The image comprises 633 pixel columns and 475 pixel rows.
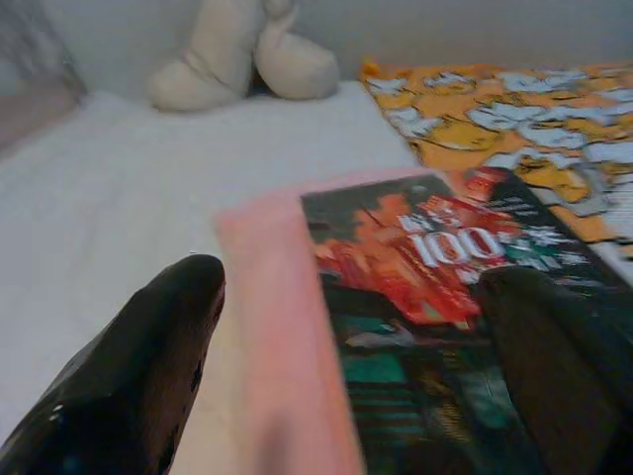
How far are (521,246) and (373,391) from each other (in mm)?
113

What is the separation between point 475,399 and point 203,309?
11.1 cm

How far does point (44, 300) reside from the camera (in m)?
0.41

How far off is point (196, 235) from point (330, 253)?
1.062 ft

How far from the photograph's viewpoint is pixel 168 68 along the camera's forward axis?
0.93 meters

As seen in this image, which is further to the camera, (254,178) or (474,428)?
(254,178)

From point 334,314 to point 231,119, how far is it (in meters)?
0.77

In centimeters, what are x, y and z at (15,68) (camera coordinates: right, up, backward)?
(-66.8, 37.3, -88.8)

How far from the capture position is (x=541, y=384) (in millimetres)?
76

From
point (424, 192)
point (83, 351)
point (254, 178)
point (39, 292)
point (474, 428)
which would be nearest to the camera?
point (83, 351)

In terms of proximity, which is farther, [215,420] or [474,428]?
[215,420]

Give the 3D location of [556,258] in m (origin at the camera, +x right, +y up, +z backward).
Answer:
(0.117, -0.010, -0.198)

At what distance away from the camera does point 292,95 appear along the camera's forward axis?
94.9cm

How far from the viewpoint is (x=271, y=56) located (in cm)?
92.4

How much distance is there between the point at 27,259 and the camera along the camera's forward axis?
47.2cm

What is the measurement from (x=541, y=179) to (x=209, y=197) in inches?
18.11

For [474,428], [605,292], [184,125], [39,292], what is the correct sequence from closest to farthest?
[474,428], [605,292], [39,292], [184,125]

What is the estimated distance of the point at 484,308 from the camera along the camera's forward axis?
0.10 m

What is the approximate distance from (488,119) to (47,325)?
0.75 m

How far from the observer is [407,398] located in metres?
0.15

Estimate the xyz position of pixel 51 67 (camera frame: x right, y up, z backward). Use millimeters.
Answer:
(-655, 418, -987)

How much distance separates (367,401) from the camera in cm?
14.9

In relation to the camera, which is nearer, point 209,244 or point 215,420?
point 215,420
